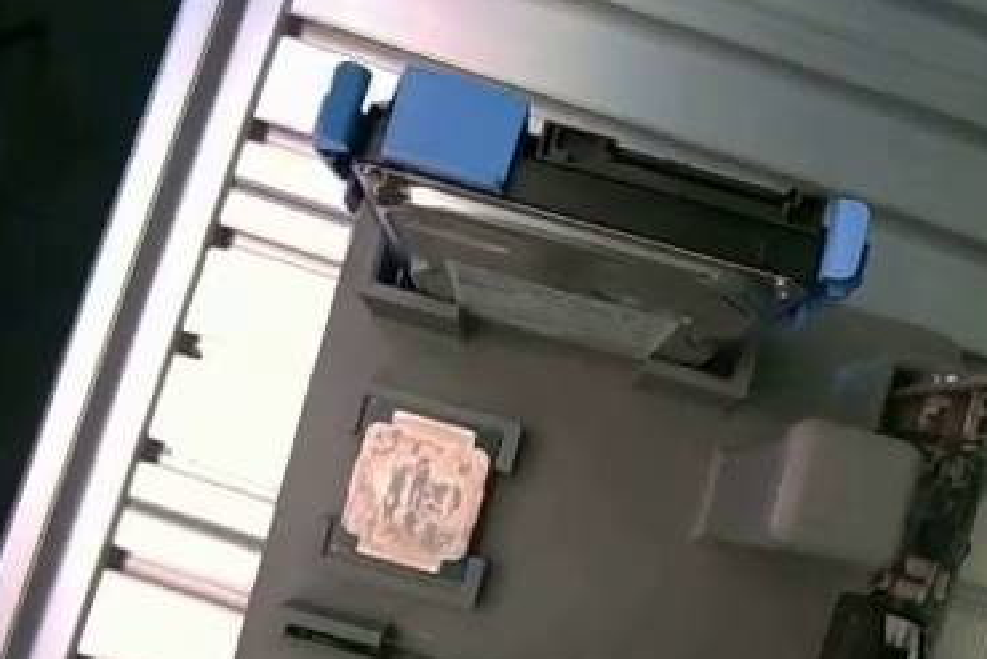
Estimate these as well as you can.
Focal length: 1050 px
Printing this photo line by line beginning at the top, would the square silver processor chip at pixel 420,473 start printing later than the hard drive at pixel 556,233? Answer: yes
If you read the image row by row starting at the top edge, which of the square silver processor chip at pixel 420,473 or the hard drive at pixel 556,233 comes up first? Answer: the hard drive
